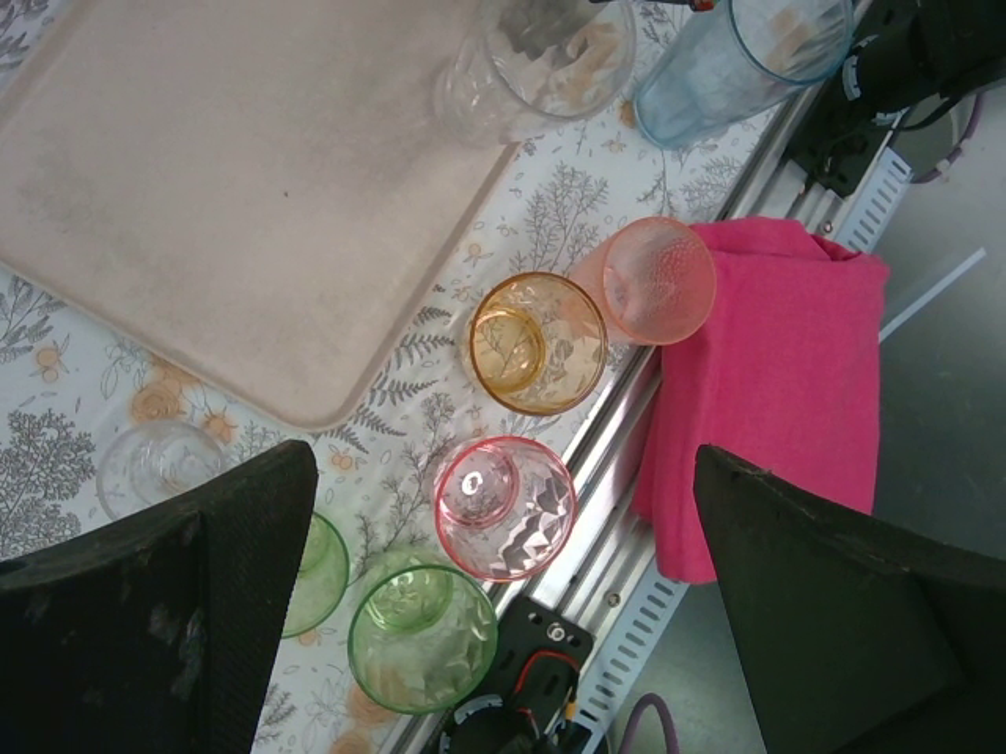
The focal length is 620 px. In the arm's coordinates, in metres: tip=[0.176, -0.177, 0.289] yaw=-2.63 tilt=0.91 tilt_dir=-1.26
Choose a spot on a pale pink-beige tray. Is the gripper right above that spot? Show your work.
Pale pink-beige tray: pixel (231, 176)
Spot straight below the gripper: (405, 412)
Gap right in the picture ≈ -0.113 m
Gap up in the picture ≈ 0.153 m
Picture right, in the arm's axes = (cos(yaw), sin(yaw)) = (cos(-2.63), sin(-2.63)) = (-0.872, -0.490)
Picture up, in the arm's axes = (-sin(yaw), cos(yaw)) = (0.490, -0.872)
Move = gap right × picture right + gap up × picture up = -0.113 × (-0.872, -0.490) + 0.153 × (0.490, -0.872) = (0.174, -0.078) m
Target = tip + move = (0.176, -0.177) + (0.174, -0.078) = (0.350, -0.255) m
Distance to move = √(0.174² + (-0.078)²) = 0.191 m
Lined up (within 0.02 m)? 0.191 ≥ 0.02, so no
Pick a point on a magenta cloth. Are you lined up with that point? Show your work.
Magenta cloth: pixel (774, 384)
Spot straight below the gripper: (405, 412)
Gap right in the picture ≈ 0.259 m
Gap up in the picture ≈ 0.020 m
Picture right, in the arm's axes = (cos(yaw), sin(yaw)) = (cos(-2.63), sin(-2.63)) = (-0.872, -0.490)
Picture up, in the arm's axes = (-sin(yaw), cos(yaw)) = (0.490, -0.872)
Move = gap right × picture right + gap up × picture up = 0.259 × (-0.872, -0.490) + 0.020 × (0.490, -0.872) = (-0.216, -0.144) m
Target = tip + move = (0.176, -0.177) + (-0.216, -0.144) = (-0.040, -0.321) m
Distance to move = √((-0.216)² + (-0.144)²) = 0.260 m
Lined up (within 0.02 m)? 0.260 ≥ 0.02, so no
